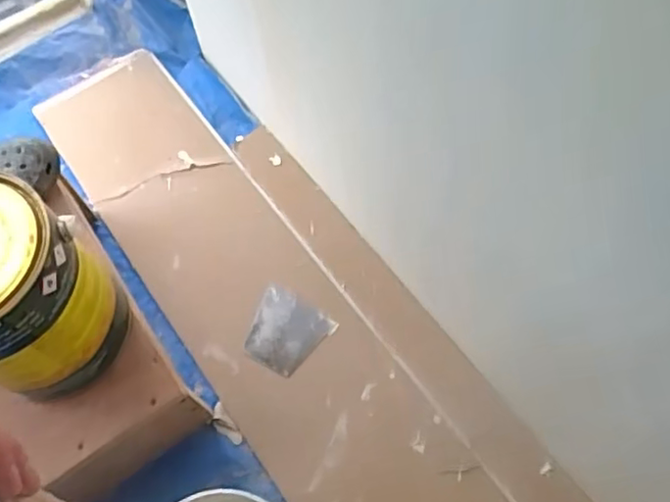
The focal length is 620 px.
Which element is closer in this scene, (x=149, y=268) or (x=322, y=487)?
(x=322, y=487)

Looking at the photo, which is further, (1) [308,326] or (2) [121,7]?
(2) [121,7]

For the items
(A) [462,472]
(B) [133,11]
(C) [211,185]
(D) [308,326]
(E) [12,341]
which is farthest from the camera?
(B) [133,11]

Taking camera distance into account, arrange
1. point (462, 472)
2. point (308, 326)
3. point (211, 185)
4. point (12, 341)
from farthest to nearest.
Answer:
point (211, 185) → point (308, 326) → point (462, 472) → point (12, 341)

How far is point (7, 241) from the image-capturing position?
21.09 inches

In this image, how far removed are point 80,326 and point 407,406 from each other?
421 millimetres

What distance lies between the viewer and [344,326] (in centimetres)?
85.3

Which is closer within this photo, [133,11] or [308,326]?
[308,326]

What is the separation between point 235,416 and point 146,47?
2.185 ft

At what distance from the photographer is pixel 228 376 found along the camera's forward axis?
2.761 feet

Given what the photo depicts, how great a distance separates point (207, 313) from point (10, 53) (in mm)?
601

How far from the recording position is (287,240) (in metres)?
0.92

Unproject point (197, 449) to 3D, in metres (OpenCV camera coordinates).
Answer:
(-0.180, 0.260, 0.808)

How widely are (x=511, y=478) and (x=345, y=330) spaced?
284 mm

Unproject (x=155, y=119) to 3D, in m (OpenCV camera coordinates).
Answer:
(-0.299, -0.219, 1.025)

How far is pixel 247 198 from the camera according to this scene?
0.95 metres

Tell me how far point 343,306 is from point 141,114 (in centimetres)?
48.6

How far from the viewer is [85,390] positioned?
0.68 meters

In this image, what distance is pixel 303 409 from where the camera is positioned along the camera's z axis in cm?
81.8

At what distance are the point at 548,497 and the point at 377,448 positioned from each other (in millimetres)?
216

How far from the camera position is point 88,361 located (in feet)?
2.11

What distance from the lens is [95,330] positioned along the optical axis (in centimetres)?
62.2

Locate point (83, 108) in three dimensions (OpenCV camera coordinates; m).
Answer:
(-0.431, -0.245, 1.060)
